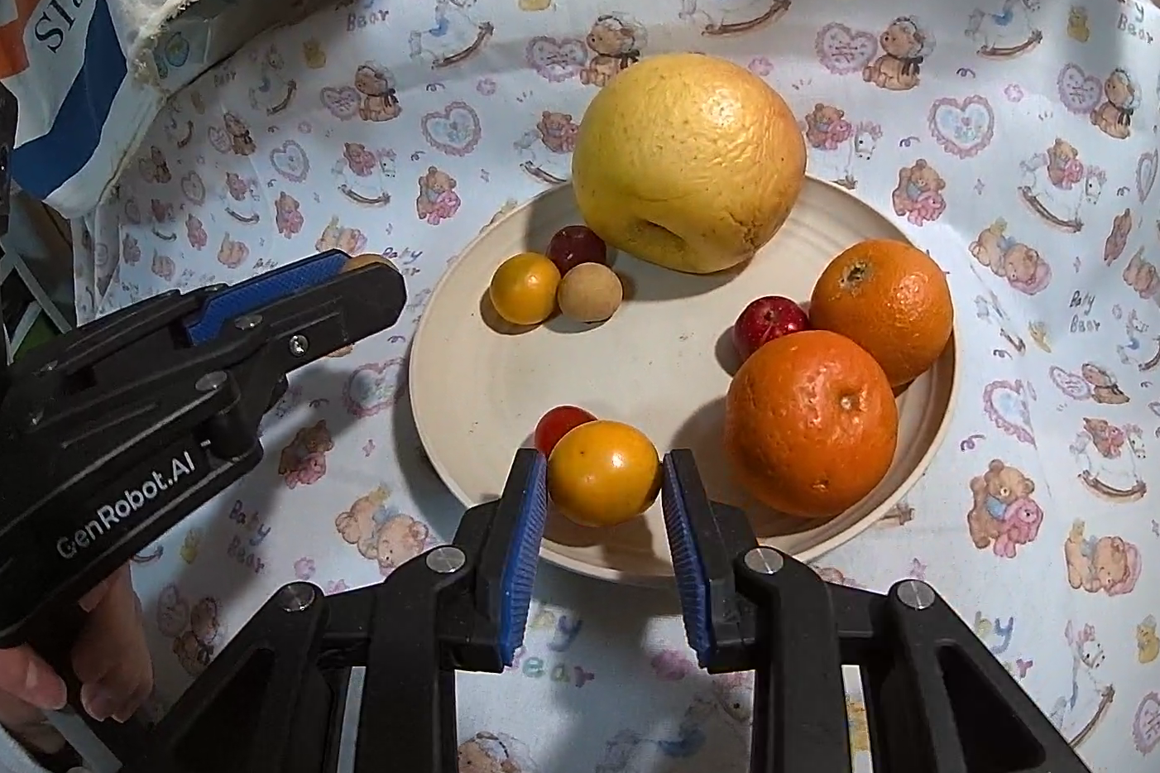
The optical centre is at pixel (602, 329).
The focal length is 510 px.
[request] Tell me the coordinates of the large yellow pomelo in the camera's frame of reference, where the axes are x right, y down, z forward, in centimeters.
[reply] (2.7, -5.6, 15.6)
